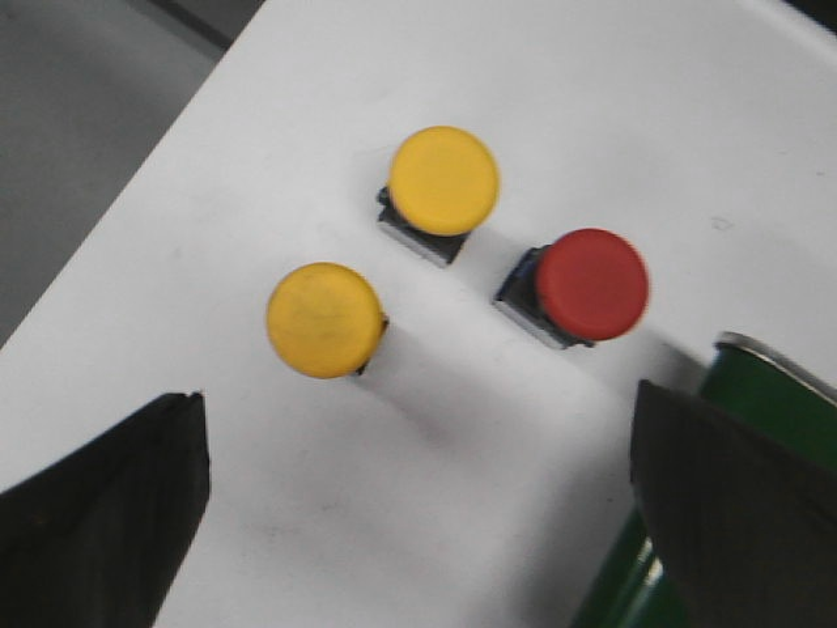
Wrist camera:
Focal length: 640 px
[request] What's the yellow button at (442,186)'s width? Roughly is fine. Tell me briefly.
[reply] Close to 0.04 metres.
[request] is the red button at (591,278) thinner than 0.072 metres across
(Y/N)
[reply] Y
